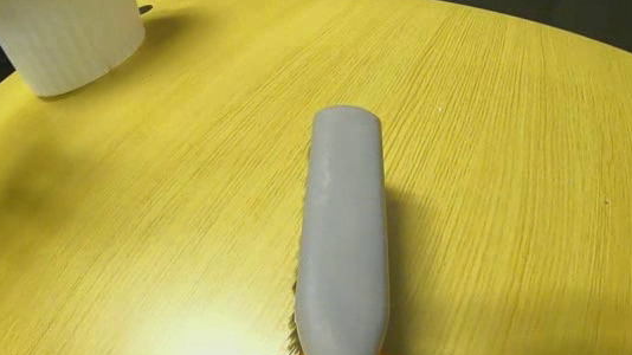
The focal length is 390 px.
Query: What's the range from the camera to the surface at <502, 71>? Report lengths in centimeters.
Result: 27 centimeters
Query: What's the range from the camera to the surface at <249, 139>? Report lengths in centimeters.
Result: 25 centimeters
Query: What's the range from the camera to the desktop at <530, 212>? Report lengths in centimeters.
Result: 19 centimeters
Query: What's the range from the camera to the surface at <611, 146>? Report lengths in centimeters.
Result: 21 centimeters
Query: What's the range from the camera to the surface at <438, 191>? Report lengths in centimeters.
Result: 20 centimeters
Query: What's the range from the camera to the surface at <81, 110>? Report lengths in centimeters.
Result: 30 centimeters
